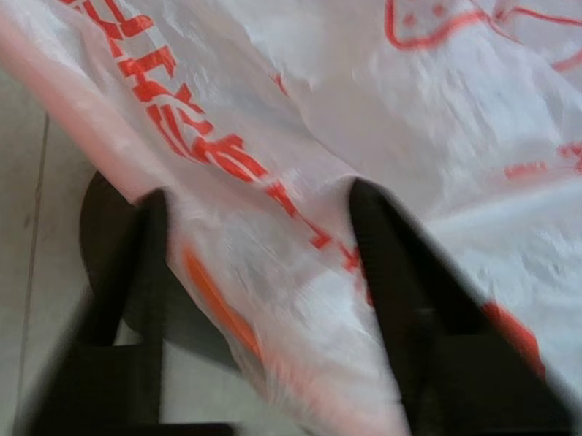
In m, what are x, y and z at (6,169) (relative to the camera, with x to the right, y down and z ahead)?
(-0.228, -0.039, 0.354)

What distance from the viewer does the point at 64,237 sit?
37.8 centimetres

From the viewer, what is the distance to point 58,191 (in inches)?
14.89

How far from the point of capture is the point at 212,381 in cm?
44.9

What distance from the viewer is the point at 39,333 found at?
35.7 cm

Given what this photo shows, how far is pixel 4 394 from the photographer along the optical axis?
0.334 metres

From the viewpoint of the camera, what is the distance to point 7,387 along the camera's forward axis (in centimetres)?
33.6

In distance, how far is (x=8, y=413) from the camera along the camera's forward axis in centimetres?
33.5

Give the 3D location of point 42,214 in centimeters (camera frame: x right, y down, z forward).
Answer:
(-20.5, -0.3, 36.8)

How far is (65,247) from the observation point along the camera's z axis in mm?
377

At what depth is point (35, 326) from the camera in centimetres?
35.6

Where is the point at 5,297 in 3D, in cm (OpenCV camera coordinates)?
(-22.2, 6.2, 34.3)
